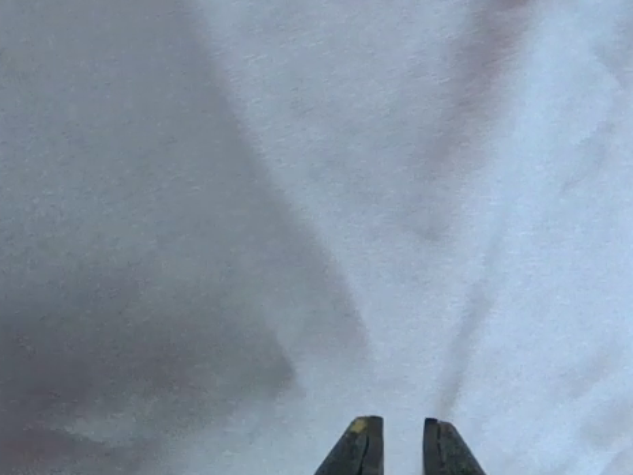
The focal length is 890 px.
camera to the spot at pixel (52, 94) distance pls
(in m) 0.132m
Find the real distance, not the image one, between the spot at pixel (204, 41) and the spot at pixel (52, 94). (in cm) 2.6cm
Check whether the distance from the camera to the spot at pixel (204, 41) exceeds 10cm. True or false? true
